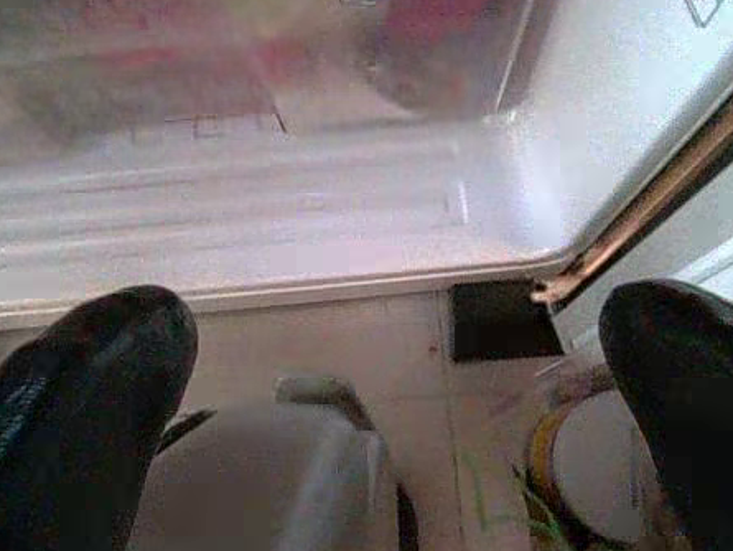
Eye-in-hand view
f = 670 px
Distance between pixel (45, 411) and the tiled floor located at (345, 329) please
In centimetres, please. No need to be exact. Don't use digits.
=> Fifty-four centimetres
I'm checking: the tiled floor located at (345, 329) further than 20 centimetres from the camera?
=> Yes
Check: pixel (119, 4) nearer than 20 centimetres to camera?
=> No
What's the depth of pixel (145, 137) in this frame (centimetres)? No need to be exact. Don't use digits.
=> Fifty-five centimetres
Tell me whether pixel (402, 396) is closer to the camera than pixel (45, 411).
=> No
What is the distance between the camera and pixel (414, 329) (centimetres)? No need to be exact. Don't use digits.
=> Sixty-one centimetres
